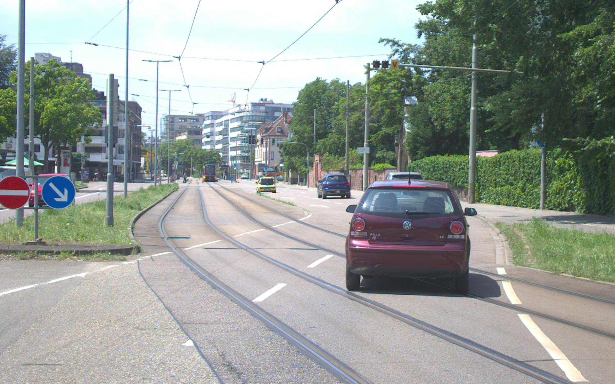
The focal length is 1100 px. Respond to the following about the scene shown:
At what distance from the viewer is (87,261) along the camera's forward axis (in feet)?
59.0

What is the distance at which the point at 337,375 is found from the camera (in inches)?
327

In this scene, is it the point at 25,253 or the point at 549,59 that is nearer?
the point at 25,253

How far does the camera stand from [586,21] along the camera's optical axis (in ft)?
108

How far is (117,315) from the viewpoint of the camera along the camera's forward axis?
37.3 feet

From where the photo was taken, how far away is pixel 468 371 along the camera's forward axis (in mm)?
8567

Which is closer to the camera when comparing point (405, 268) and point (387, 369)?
point (387, 369)

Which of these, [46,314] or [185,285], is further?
[185,285]

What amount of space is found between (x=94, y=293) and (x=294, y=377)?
580 centimetres

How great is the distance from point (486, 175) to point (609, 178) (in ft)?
55.4

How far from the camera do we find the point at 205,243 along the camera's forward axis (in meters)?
23.5

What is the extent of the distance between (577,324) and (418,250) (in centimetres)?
244

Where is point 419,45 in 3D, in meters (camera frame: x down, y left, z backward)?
(-9.83, -7.89, -75.88)

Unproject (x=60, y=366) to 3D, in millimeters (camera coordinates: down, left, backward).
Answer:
(1358, 1879, -8401)

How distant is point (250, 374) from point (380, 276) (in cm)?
534

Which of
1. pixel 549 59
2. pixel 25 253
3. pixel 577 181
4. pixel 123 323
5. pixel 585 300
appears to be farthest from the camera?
pixel 577 181

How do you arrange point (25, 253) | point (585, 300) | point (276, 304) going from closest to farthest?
point (276, 304) → point (585, 300) → point (25, 253)

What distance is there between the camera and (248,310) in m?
12.1

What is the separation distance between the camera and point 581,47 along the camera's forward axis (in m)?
34.9

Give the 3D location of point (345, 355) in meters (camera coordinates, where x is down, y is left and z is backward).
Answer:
(1.40, -0.33, -9.21)

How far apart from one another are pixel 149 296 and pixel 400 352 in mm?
4719

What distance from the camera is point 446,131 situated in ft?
225

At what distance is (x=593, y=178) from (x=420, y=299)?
1079 inches
